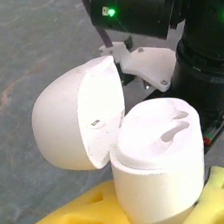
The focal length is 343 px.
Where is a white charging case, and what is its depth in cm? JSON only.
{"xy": [157, 159], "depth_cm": 6.8}
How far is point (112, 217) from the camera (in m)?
0.069
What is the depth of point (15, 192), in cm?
31.9
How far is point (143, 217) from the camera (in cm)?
7.0
